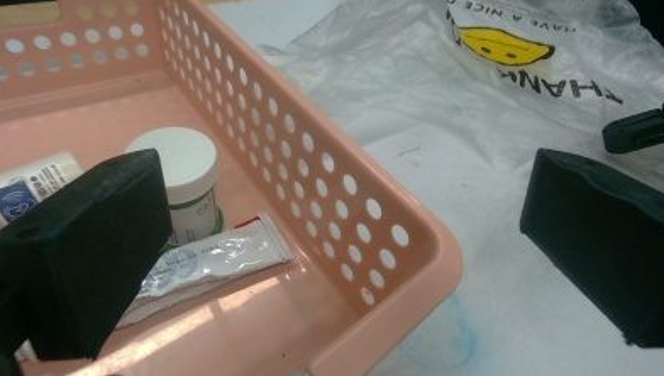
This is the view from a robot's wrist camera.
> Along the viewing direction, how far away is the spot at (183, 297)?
approx. 174 mm
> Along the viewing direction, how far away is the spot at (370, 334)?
approx. 98 mm
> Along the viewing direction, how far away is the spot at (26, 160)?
approx. 220 mm
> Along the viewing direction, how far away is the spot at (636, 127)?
approx. 290 mm
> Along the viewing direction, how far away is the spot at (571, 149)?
approx. 313 mm
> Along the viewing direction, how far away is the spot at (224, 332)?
approx. 171 mm
